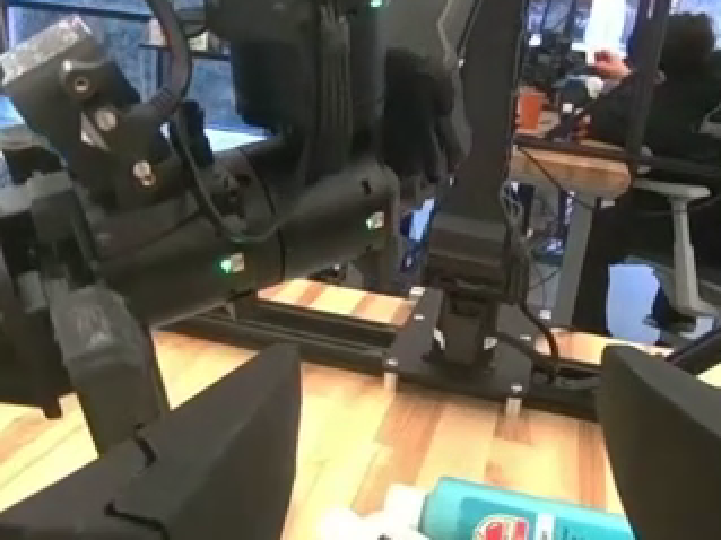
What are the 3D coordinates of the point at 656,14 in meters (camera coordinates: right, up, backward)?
(0.725, 0.624, -1.725)

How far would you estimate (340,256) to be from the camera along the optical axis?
28.5 cm

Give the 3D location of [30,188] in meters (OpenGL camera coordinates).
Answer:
(-0.119, 0.030, -0.269)

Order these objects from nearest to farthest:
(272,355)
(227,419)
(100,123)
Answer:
(227,419) < (272,355) < (100,123)

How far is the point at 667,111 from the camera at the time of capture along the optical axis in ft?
5.749

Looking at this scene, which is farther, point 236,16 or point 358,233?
point 358,233

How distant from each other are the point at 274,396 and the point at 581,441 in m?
0.545

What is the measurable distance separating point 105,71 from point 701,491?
0.643ft

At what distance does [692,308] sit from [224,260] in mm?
1542

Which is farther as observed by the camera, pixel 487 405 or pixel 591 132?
pixel 591 132

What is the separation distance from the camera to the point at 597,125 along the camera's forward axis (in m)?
1.885

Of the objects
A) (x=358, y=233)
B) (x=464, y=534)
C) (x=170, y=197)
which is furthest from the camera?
(x=464, y=534)

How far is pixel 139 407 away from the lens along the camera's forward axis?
0.649 ft

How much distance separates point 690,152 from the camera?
1741 millimetres

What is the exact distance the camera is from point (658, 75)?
1.774 metres

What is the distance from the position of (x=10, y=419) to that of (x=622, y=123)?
1662 mm

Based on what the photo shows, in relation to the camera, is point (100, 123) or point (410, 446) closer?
point (100, 123)

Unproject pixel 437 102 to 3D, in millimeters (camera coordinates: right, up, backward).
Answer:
(32, 70, -303)

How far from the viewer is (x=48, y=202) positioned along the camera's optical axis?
0.257 meters

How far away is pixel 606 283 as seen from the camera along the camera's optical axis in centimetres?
193.8

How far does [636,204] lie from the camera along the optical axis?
1.870 m

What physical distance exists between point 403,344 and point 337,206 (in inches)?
16.08

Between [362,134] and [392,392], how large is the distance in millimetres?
398
